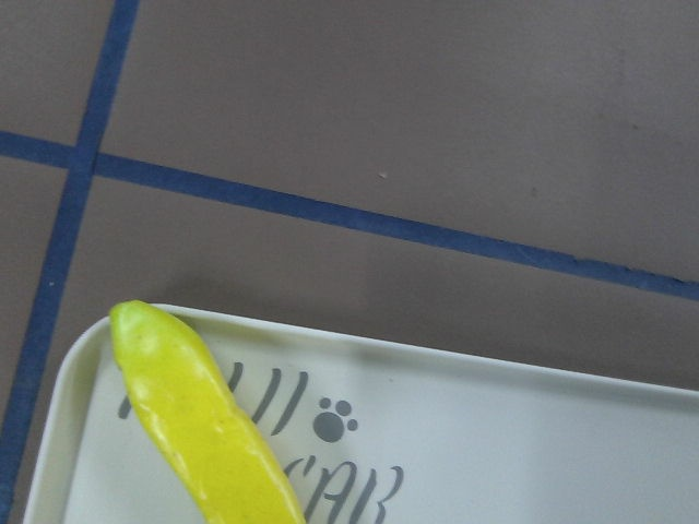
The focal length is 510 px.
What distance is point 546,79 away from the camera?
260 mm

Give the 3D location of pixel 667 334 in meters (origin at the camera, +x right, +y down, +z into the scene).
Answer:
(0.165, 0.036, 0.263)

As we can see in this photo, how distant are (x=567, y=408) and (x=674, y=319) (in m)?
0.079

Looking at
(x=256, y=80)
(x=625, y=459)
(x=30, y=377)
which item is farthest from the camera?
(x=625, y=459)

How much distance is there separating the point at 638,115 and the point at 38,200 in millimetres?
292

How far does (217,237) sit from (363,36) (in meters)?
0.117

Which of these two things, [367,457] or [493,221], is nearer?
[367,457]

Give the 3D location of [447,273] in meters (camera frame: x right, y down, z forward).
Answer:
(0.046, 0.004, 0.240)

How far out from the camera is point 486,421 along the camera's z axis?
23.6 cm

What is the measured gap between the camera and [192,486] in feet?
0.581

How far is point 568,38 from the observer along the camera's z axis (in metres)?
0.264

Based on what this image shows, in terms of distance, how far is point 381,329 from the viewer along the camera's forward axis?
231 millimetres

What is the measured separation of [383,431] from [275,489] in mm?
60

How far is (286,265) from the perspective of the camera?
8.83 inches

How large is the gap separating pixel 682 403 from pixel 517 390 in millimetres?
92

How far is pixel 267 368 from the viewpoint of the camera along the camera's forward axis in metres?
0.217

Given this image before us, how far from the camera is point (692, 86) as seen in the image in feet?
0.914

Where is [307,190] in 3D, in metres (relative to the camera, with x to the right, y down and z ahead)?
(-0.019, -0.034, 0.229)

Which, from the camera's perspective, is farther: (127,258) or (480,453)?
(480,453)

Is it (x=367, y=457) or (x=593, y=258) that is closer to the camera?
(x=367, y=457)

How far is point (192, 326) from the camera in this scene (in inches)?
8.21

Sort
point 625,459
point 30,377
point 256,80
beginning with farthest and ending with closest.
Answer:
point 625,459 > point 256,80 > point 30,377

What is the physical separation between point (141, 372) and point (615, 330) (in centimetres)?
22.1
